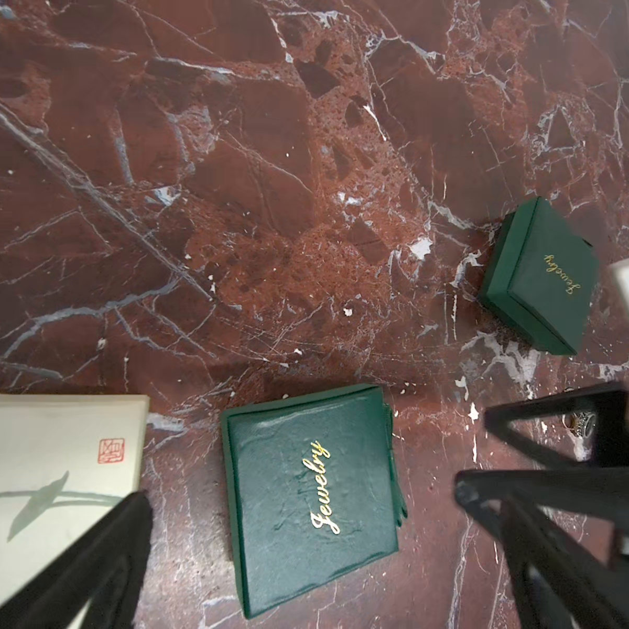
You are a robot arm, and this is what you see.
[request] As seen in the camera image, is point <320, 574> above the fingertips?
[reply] No.
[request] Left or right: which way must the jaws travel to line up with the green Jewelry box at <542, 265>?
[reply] Pretty sure it's right.
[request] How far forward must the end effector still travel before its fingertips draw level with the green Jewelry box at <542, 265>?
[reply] 7.3 in ahead.
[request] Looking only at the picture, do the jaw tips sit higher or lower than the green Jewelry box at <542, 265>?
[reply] In the picture, the jaw tips appear lower than the green Jewelry box at <542, 265>.
